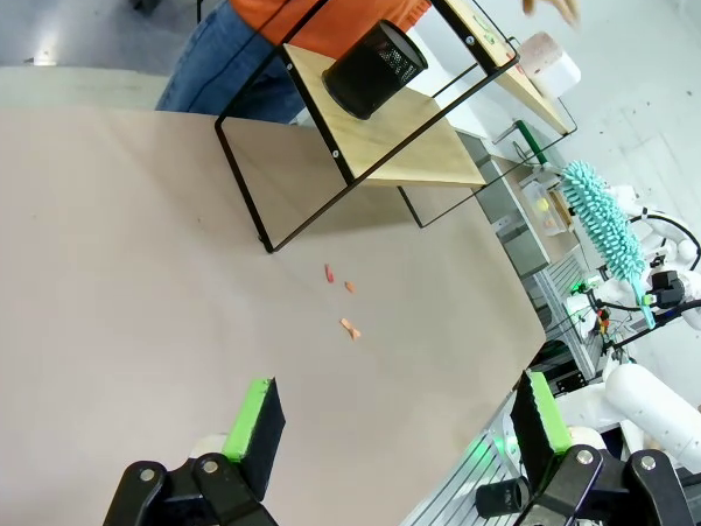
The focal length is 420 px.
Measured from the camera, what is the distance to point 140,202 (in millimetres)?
434

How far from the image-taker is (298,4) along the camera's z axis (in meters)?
0.551

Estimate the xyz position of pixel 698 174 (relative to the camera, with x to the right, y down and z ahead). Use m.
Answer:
(2.675, -0.732, 2.421)

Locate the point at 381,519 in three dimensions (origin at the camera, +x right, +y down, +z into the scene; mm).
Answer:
(36, 310, 444)

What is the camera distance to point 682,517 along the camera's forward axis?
0.196ft

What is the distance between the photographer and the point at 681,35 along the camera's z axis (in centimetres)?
221.6

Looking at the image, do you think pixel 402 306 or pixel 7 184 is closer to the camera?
pixel 7 184

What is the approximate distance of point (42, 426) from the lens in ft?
0.840

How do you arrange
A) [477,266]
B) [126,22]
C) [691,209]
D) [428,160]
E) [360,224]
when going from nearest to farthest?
1. [428,160]
2. [360,224]
3. [477,266]
4. [126,22]
5. [691,209]

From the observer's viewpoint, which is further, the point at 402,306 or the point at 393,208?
the point at 393,208

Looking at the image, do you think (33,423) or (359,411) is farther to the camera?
(359,411)

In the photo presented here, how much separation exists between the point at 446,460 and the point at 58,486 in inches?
20.48

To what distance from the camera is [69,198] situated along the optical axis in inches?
14.52

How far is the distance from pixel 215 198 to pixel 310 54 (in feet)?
0.718

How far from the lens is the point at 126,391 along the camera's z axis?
0.328 metres

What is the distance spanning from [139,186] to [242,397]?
26.6cm

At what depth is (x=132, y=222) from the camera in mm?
414

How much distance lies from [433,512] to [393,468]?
251 millimetres

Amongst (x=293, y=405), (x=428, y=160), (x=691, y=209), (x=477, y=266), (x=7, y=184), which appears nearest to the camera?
(x=7, y=184)

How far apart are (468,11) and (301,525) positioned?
0.545 m

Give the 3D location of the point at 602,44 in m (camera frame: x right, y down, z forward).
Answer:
(1.951, -1.749, 2.587)

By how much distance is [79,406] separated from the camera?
0.289 metres

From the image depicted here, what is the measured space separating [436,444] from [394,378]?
0.123 meters
